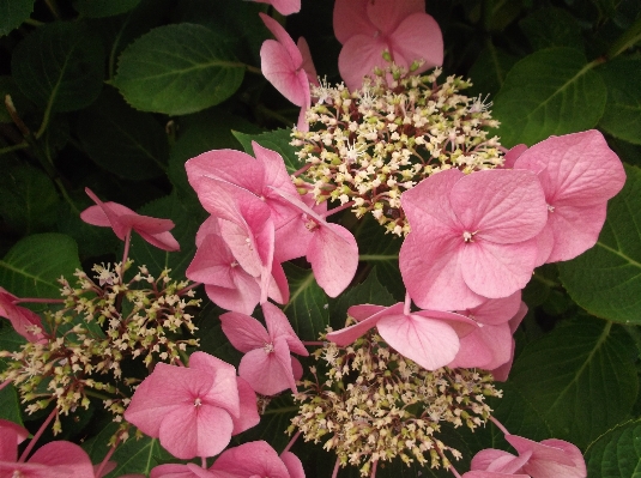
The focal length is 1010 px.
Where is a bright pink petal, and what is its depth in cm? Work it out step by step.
Position in the image: (421, 339)
Endpoints: (378, 324), (455, 352)
Apparent size = √((455 - 378)² + (352 - 324)²) = 82 px
True size ≈ 2.3 cm
Depth = focal length × true size / apparent size = 1010 × 2.3 / 82 = 28.3 cm
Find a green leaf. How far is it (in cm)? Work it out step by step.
Position in the image: (572, 382)
Endpoints: (506, 425), (633, 343)
Apparent size = √((633 - 506)² + (425 - 343)²) = 151 px
True size ≈ 5.9 cm
Depth = focal length × true size / apparent size = 1010 × 5.9 / 151 = 39.5 cm
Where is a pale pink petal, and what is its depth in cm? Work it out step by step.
Position in the image: (500, 205)
Endpoints: (451, 197), (546, 213)
Apparent size = √((546 - 451)² + (213 - 197)²) = 96 px
True size ≈ 2.8 cm
Depth = focal length × true size / apparent size = 1010 × 2.8 / 96 = 29.5 cm
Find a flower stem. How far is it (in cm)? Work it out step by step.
Position in the image: (37, 436)
Endpoints: (19, 461), (56, 407)
Apparent size = √((56 - 19)² + (461 - 407)²) = 65 px
True size ≈ 2.1 cm
Depth = focal length × true size / apparent size = 1010 × 2.1 / 65 = 32.6 cm
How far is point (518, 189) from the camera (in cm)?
28.3
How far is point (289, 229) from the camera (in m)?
0.30
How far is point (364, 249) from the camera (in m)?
0.36
